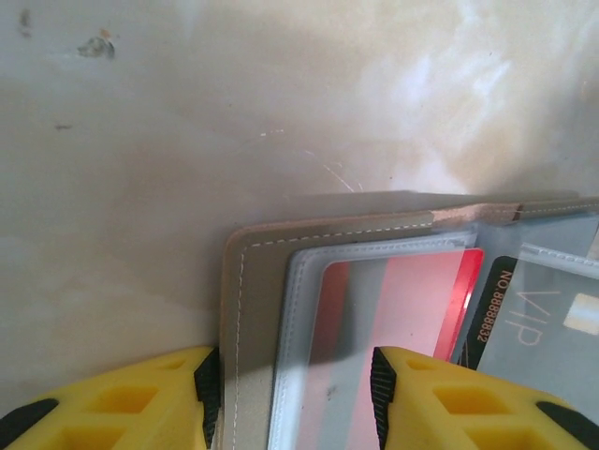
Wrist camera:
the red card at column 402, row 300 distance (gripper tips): 35 mm.
